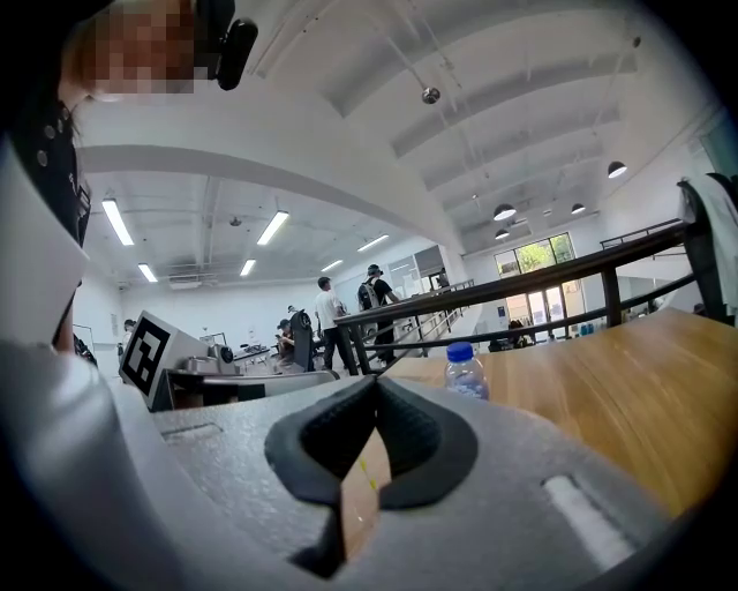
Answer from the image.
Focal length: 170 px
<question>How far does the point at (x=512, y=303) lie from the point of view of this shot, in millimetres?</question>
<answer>The camera is 6513 millimetres from the point at (x=512, y=303).</answer>
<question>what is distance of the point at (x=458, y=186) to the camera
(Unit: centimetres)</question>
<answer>That's 416.6 centimetres.</answer>
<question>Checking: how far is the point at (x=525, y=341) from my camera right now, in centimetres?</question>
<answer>Roughly 619.4 centimetres.</answer>
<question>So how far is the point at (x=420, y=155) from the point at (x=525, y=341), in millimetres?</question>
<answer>About 8380 millimetres, straight-line.</answer>
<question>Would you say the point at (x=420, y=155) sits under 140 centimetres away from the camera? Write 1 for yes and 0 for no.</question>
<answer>0</answer>
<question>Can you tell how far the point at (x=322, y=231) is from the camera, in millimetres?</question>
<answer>5194 millimetres or so.</answer>
